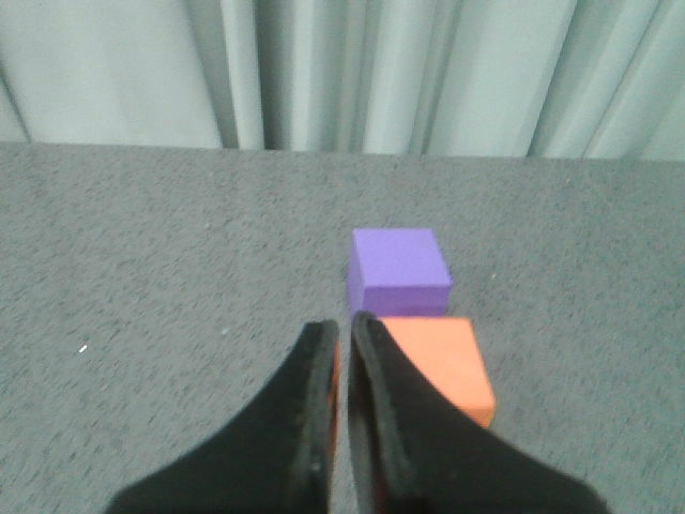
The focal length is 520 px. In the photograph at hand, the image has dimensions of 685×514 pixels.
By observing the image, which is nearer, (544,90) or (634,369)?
(634,369)

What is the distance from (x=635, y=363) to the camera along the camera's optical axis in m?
0.388

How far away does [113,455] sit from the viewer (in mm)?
307

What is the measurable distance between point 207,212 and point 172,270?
3.08 inches

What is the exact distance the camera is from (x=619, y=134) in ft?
1.993

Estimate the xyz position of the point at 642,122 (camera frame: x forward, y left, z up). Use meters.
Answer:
(0.611, -0.345, 0.127)

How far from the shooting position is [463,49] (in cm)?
55.0

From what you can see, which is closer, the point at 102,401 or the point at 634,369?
the point at 102,401

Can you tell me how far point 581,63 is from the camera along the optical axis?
0.555 meters

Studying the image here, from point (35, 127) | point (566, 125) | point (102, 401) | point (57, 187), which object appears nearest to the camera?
point (102, 401)

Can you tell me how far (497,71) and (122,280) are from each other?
1.361ft

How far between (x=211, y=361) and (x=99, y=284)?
119 millimetres

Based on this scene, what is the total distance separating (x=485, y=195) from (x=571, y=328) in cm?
17.7

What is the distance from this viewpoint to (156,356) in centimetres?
36.2

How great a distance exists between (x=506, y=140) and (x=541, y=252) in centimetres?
17.1

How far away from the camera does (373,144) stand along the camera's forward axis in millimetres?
594

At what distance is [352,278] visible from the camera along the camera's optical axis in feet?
1.304

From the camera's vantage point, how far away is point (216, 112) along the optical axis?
0.567 metres

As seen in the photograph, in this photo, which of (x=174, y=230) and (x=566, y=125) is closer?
(x=174, y=230)

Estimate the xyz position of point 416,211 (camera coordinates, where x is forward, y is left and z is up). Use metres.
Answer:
(0.511, -0.072, 0.021)

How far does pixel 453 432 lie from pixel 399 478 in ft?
0.041

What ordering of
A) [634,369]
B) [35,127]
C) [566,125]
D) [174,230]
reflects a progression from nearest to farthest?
1. [634,369]
2. [174,230]
3. [35,127]
4. [566,125]

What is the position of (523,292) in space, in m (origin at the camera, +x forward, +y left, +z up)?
(0.438, -0.150, -0.050)
